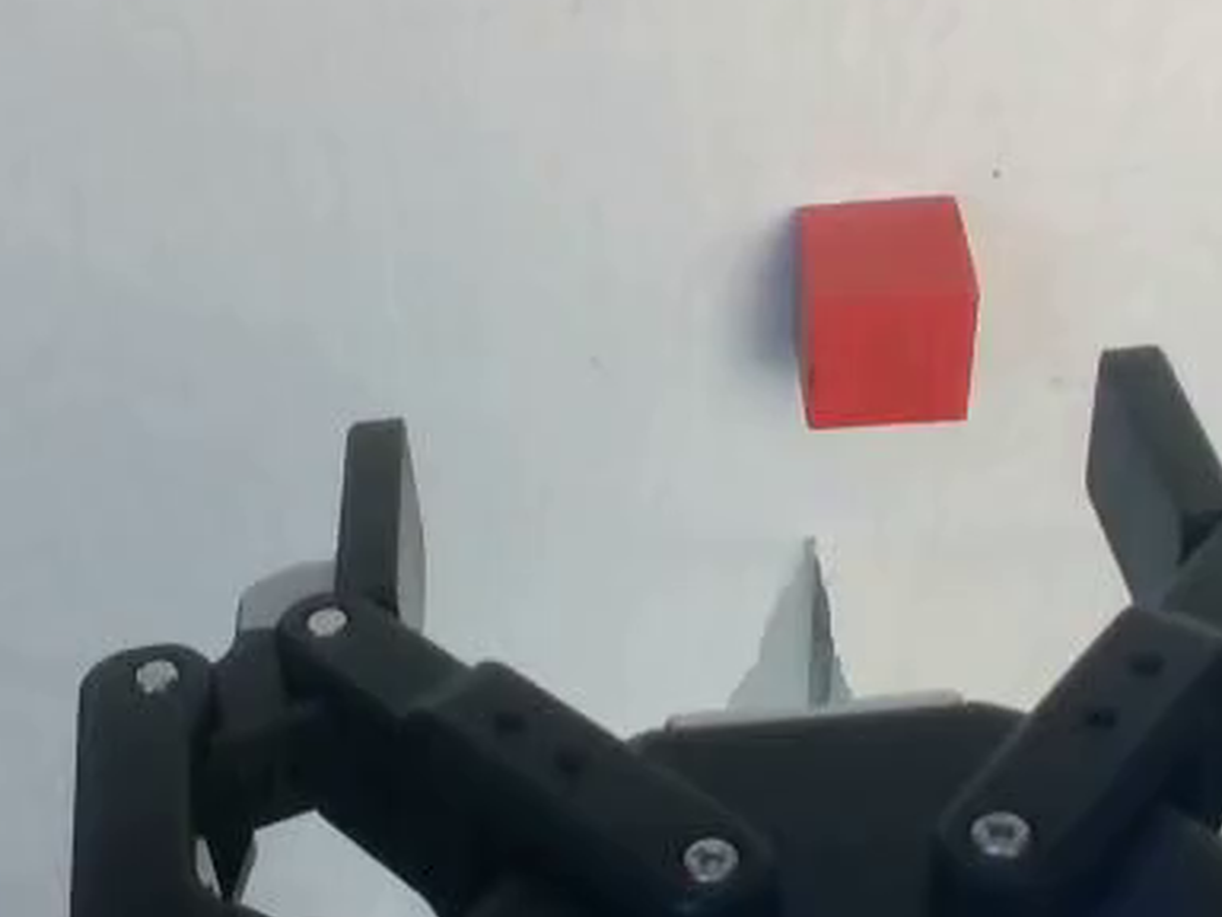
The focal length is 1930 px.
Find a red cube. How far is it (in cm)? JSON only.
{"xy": [883, 313], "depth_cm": 56.2}
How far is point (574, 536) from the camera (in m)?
0.692
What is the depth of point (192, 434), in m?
0.667
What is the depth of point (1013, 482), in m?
0.668
